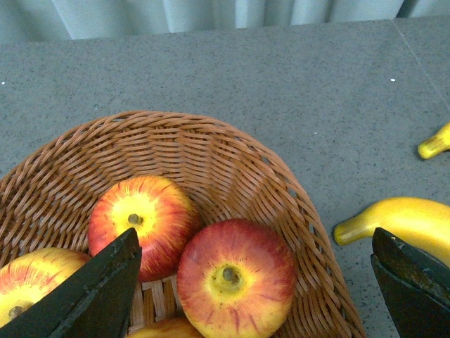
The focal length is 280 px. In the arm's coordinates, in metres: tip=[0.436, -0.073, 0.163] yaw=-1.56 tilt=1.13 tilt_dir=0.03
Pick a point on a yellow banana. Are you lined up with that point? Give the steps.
Yellow banana: at (433, 146)
Going straight down, the gripper lands at: (243, 278)
Gap right in the image ≈ 0.187 m
Gap up in the image ≈ 0.135 m
Image right, in the arm's axes = (cos(yaw), sin(yaw)) = (cos(-1.56), sin(-1.56)) = (0.011, -1.000)
Image up, in the arm's axes = (-sin(yaw), cos(yaw)) = (1.000, 0.011)
Move = gap right × image right + gap up × image up = 0.187 × (0.011, -1.000) + 0.135 × (1.000, 0.011) = (0.137, -0.186) m
New position = tip + move = (0.436, -0.073) + (0.137, -0.186) = (0.573, -0.259) m
Distance to move = √(0.137² + (-0.186)²) = 0.231 m
Lined up (within 0.02 m)? 0.231 ≥ 0.02, so no
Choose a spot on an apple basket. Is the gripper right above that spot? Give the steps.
Apple basket: at (233, 177)
Going straight down, the gripper lands at: (243, 278)
Gap right in the image ≈ -0.004 m
Gap up in the image ≈ 0.086 m
Image right, in the arm's axes = (cos(yaw), sin(yaw)) = (cos(-1.56), sin(-1.56)) = (0.011, -1.000)
Image up, in the arm's axes = (-sin(yaw), cos(yaw)) = (1.000, 0.011)
Move = gap right × image right + gap up × image up = -0.004 × (0.011, -1.000) + 0.086 × (1.000, 0.011) = (0.086, 0.005) m
New position = tip + move = (0.436, -0.073) + (0.086, 0.005) = (0.522, -0.068) m
Distance to move = √(0.086² + 0.005²) = 0.086 m
Lined up (within 0.02 m)? 0.086 ≥ 0.02, so no
